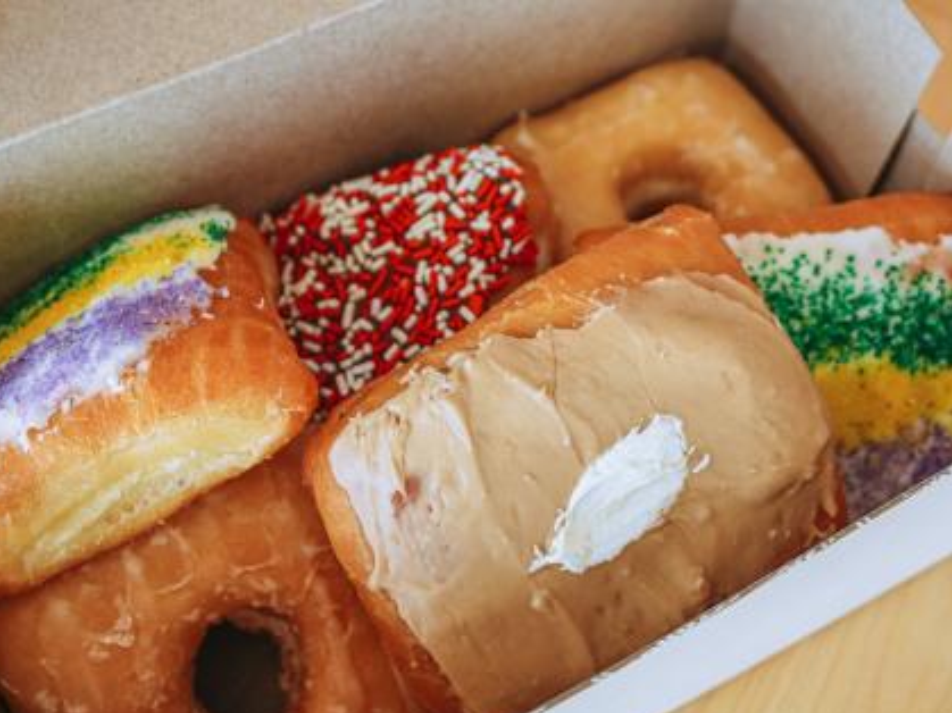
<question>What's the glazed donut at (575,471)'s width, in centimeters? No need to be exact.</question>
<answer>7 cm</answer>
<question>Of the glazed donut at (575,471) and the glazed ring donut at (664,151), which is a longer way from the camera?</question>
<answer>the glazed ring donut</answer>
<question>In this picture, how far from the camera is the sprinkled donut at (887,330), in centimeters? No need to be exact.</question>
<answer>39 cm</answer>
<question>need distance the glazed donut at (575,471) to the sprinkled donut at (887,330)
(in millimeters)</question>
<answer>94 mm</answer>
